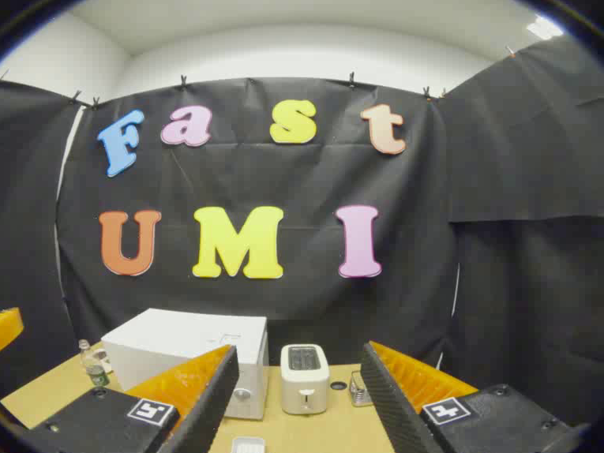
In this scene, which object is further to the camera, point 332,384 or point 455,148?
point 455,148

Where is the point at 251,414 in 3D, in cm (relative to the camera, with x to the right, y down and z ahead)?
(-12.2, 52.7, 45.5)

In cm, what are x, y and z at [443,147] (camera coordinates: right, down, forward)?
(68.9, -45.1, 105.1)

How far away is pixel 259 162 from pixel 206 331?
2.504 ft

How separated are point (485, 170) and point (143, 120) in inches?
60.89

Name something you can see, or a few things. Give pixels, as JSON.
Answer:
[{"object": "shut microwave", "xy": [193, 351]}]

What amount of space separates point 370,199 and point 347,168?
0.176 metres

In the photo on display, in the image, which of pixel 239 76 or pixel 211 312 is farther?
pixel 239 76

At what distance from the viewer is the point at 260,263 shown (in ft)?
3.180

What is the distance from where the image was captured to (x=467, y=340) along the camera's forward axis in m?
0.800

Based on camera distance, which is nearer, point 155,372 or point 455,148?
point 155,372

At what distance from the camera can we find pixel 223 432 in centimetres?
39.4

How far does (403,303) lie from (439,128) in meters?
0.978

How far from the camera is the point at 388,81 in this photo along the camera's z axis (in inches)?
44.60

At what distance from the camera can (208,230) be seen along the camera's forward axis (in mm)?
965

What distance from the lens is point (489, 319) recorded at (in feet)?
2.342

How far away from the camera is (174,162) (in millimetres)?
970

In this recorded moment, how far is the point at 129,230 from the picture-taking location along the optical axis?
0.907 metres
